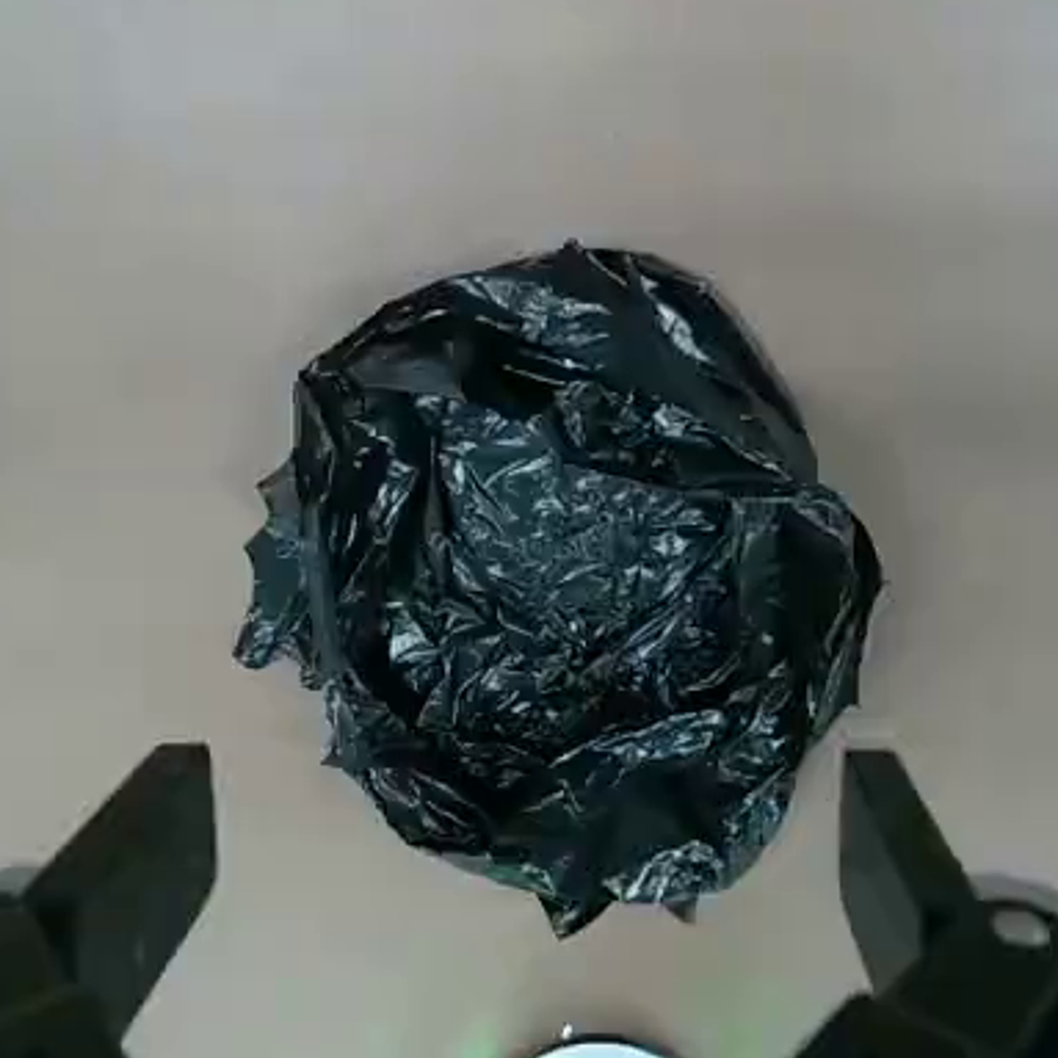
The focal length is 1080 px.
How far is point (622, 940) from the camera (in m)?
0.698
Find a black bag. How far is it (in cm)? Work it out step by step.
Pixel: (564, 575)
Edges: (351, 334), (780, 817)
Size in pixels = √((780 − 351)² + (817 − 334)²) = 646 px
Actual size ≈ 36.0 cm
Distance = focal length × actual size ÷ size in pixels = 1080 × 36.0 ÷ 646 = 60.2 cm
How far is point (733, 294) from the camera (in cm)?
58.5
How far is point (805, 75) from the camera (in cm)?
55.5
